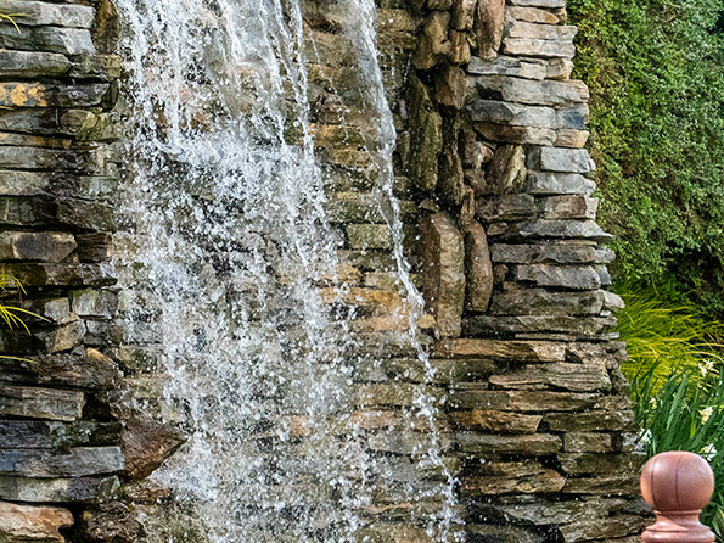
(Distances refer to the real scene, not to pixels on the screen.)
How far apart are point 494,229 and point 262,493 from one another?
147 cm

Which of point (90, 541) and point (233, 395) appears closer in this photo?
point (90, 541)

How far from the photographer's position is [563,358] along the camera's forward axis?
5.05 m

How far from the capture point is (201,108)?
467cm

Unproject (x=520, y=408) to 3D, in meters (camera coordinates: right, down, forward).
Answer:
(0.63, 0.55, 4.99)

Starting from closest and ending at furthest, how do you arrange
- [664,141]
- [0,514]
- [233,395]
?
[0,514], [233,395], [664,141]

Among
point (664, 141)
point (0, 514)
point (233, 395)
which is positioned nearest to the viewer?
point (0, 514)

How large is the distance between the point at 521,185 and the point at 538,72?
491 millimetres

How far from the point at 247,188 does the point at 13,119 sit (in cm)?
134

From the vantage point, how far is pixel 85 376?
3.53 metres

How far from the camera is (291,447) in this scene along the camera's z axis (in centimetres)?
472

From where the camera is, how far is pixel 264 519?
4576 mm

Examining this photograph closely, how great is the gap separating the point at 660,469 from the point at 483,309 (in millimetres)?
3063

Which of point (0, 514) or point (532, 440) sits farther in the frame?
point (532, 440)

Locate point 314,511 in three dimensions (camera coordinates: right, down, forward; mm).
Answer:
(-183, 920, 4712)

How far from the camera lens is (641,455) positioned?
5165 millimetres

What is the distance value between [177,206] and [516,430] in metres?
1.63

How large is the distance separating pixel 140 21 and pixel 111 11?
0.51 metres

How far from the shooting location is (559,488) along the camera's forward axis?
4.96m

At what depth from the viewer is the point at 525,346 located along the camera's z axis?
502 cm

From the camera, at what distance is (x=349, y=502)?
4.81m

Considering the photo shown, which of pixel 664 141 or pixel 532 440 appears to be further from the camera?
pixel 664 141

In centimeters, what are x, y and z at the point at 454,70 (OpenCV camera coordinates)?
(38, -82, 503)
